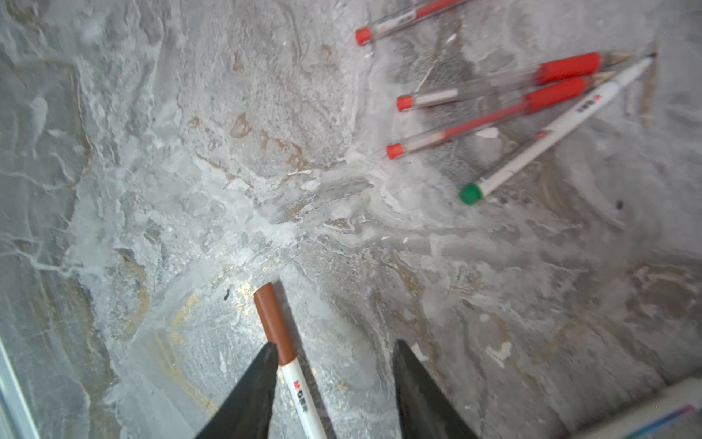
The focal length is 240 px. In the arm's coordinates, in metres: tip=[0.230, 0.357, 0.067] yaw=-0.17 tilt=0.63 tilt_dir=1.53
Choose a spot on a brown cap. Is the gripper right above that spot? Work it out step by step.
Brown cap: pixel (264, 296)
Going straight down, the gripper lands at: (346, 322)
Offset right in the picture ≈ -0.046 m
Offset up in the picture ≈ 0.014 m
Picture right, in the arm's axes = (cos(yaw), sin(yaw)) = (cos(-0.17), sin(-0.17)) = (0.986, -0.169)
Picture up, in the arm's axes = (-sin(yaw), cos(yaw)) = (0.169, 0.986)
Move = offset right · picture right + offset up · picture up = -0.046 · (0.986, -0.169) + 0.014 · (0.169, 0.986) = (-0.043, 0.022) m
Target = tip + move = (0.230, 0.357) + (-0.043, 0.022) = (0.187, 0.379) m
Distance to move = √((-0.043)² + 0.022²) = 0.048 m
Lined up (within 0.02 m)? 0.048 ≥ 0.02, so no
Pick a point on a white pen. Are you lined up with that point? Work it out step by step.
White pen: pixel (569, 121)
Going straight down, the gripper lands at: (346, 322)
Offset right in the picture ≈ 0.131 m
Offset up in the picture ≈ 0.110 m
Picture right, in the arm's axes = (cos(yaw), sin(yaw)) = (cos(-0.17), sin(-0.17)) = (0.986, -0.169)
Picture up, in the arm's axes = (-sin(yaw), cos(yaw)) = (0.169, 0.986)
Move = offset right · picture right + offset up · picture up = 0.131 · (0.986, -0.169) + 0.110 · (0.169, 0.986) = (0.148, 0.086) m
Target = tip + move = (0.230, 0.357) + (0.148, 0.086) = (0.378, 0.443) m
Distance to move = √(0.148² + 0.086²) = 0.171 m
Lined up (within 0.02 m)? 0.171 ≥ 0.02, so no
